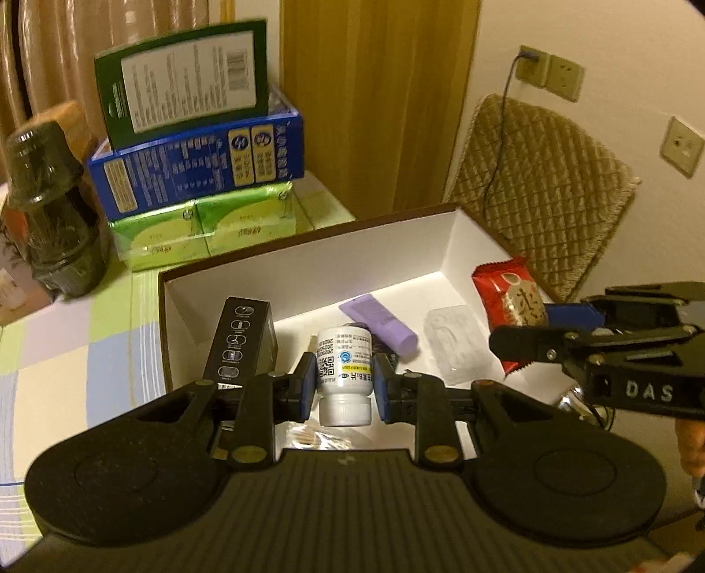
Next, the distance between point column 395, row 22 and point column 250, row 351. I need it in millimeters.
650 mm.
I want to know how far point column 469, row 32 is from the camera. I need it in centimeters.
58.9 cm.
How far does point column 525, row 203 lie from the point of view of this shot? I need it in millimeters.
635 mm.
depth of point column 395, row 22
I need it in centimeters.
50.3 cm.
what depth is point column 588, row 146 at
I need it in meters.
0.461 m.
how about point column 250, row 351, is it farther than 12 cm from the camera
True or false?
True.
